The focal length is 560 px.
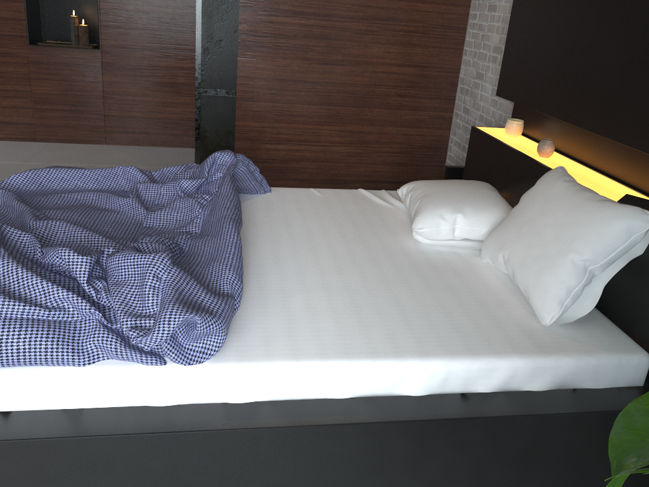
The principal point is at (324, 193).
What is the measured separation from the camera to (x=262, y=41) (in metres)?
3.57

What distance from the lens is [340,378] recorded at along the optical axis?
1480 millimetres

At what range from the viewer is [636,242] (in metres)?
1.67

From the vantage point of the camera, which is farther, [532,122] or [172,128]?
[172,128]

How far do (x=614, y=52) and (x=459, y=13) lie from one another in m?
1.80

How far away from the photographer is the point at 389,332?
1629 millimetres

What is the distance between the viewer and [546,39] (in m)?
2.50

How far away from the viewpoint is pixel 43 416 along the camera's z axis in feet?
4.41

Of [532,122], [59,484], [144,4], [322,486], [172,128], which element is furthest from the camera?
[172,128]

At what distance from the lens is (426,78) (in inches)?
151

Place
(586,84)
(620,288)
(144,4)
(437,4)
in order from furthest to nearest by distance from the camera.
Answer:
(144,4) > (437,4) > (586,84) > (620,288)

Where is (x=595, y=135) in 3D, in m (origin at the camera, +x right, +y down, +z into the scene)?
(1.12, -0.24, 2.32)

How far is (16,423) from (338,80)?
2862 mm

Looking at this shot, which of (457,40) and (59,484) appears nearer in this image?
(59,484)

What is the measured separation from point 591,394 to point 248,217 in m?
1.41

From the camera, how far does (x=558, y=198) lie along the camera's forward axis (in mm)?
1883

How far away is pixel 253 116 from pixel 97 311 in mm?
2455

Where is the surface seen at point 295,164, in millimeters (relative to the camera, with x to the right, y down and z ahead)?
(-204, -201, 3882)

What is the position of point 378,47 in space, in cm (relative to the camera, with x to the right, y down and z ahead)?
(36, -97, 370)

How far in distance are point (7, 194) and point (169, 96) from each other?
2901mm

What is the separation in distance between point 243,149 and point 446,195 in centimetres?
183

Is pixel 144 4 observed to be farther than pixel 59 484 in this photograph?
Yes

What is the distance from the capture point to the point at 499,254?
197cm
